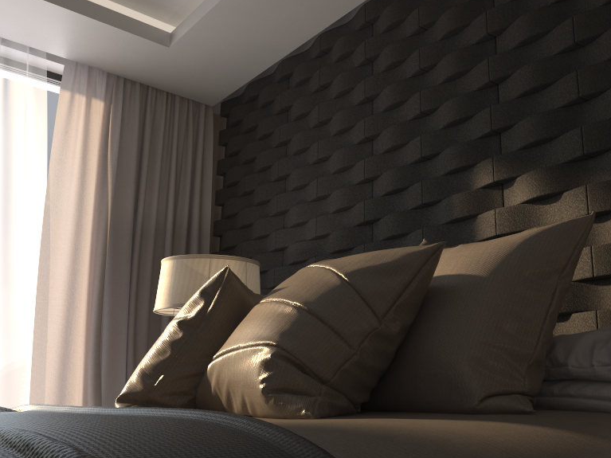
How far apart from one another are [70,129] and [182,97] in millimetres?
797

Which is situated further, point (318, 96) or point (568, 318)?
point (318, 96)

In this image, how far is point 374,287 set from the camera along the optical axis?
1.62m

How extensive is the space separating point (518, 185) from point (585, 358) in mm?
943

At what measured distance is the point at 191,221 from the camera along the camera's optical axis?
4.57m

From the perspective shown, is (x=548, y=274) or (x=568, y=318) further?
(x=568, y=318)

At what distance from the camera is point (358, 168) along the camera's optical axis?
3258 millimetres

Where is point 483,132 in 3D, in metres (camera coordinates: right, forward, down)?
(0.66, 2.56, -0.36)

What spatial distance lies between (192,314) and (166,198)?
2.68m

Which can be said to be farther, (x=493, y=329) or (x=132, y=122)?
(x=132, y=122)

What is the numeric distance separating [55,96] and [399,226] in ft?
64.9

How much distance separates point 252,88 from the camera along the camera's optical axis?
4.34m

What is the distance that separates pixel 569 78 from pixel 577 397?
3.78ft

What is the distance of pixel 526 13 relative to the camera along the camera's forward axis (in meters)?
2.43

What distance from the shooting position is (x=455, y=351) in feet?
5.03

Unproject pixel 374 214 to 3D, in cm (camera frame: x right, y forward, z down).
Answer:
(31, 310, -6)

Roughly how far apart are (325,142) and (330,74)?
1.21 ft

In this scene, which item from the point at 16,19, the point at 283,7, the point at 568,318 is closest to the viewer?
the point at 568,318

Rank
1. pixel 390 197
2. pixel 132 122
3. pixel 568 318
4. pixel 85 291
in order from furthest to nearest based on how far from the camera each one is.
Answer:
pixel 132 122 > pixel 85 291 > pixel 390 197 > pixel 568 318

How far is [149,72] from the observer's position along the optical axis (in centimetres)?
433

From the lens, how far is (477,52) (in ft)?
8.78

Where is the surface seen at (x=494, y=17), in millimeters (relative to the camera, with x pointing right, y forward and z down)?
(719, 2586, -814)

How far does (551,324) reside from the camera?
160 cm
